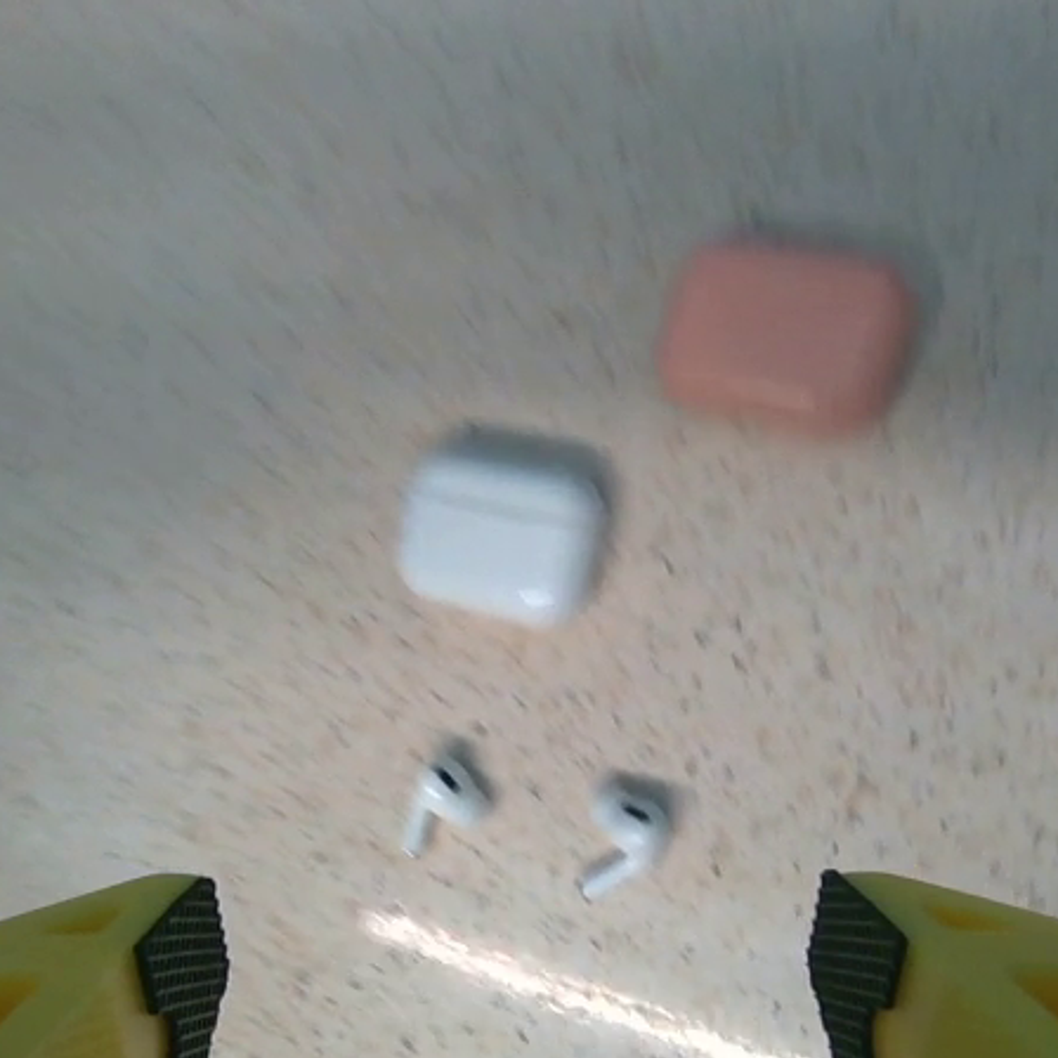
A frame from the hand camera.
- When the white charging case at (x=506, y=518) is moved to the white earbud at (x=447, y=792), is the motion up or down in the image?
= down
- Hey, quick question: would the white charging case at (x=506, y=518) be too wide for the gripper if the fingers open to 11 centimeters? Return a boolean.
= False
